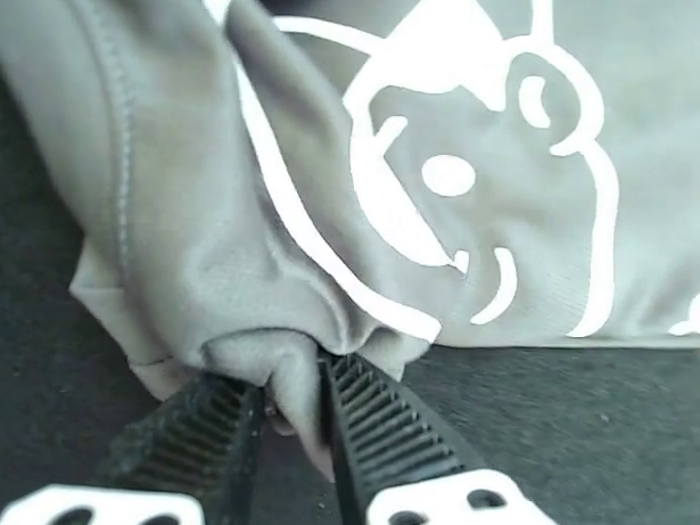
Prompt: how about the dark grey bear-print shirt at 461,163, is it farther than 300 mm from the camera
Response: no

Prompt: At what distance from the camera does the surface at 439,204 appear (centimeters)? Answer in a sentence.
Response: The surface at 439,204 has a depth from the camera of 14.9 cm.

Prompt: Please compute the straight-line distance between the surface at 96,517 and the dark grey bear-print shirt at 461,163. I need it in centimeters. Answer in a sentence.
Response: The direct distance between the surface at 96,517 and the dark grey bear-print shirt at 461,163 works out to 11.9 cm.

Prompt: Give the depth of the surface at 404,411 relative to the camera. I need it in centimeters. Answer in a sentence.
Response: Measured from the camera, the surface at 404,411 is 12.6 cm away.

